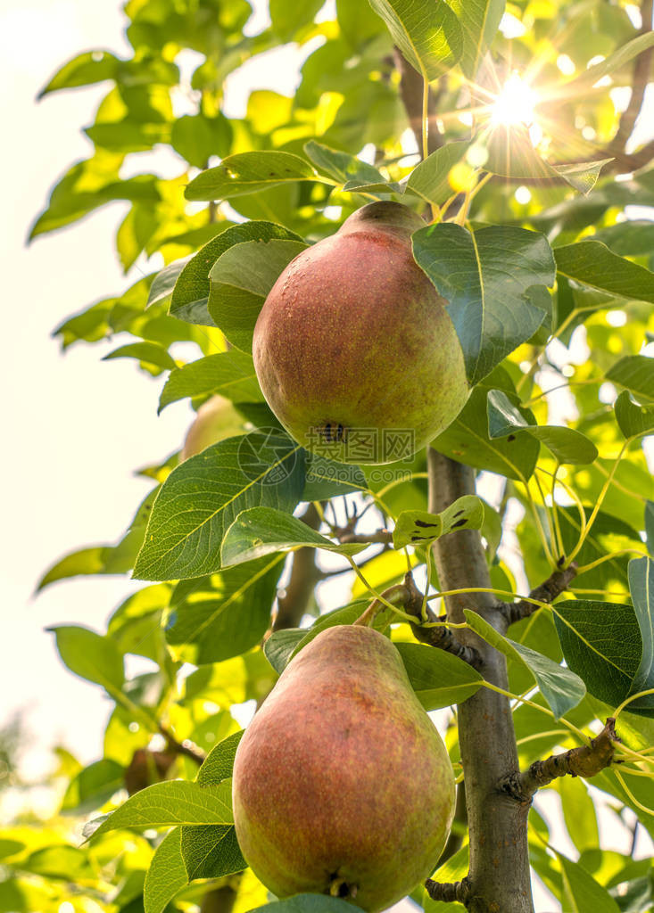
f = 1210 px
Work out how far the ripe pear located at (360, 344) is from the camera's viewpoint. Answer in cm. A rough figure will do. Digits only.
38
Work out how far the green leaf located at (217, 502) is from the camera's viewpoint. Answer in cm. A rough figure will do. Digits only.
46
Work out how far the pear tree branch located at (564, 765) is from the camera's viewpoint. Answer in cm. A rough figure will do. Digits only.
40
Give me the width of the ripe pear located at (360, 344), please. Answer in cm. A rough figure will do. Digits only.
8
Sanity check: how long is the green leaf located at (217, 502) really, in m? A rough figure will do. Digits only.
0.08
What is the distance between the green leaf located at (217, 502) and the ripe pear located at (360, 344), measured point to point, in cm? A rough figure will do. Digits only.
10
